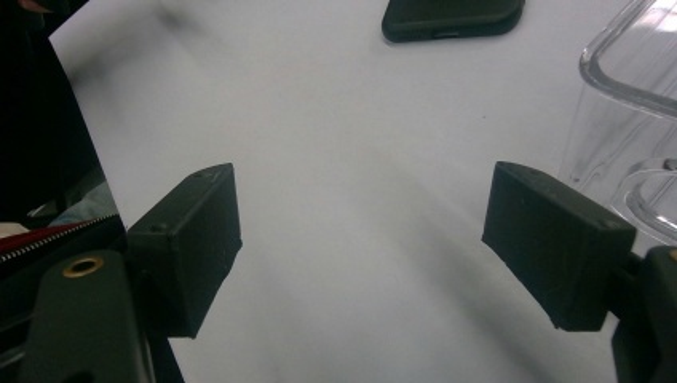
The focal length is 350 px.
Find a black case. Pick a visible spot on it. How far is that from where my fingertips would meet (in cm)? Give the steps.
Where the fingertips would meet: pixel (365, 211), depth: about 11.2 cm
Black case: pixel (451, 18), depth: about 19.1 cm
Ahead = object depth - fingertip depth = 19.1 - 11.2 = 7.9 cm
Right of the fingertips: about 5.4 cm
Down from the fingertips: about -10.2 cm
Total distance = sqrt(ahead^2 + right^2 + down^2) = sqrt(7.9^2 + 5.4^2 + (-10.2)^2) = 14.0 cm
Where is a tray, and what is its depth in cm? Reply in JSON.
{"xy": [639, 96], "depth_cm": 7.3}
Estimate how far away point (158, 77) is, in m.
0.301
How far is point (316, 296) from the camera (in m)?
0.155
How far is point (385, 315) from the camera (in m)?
0.140
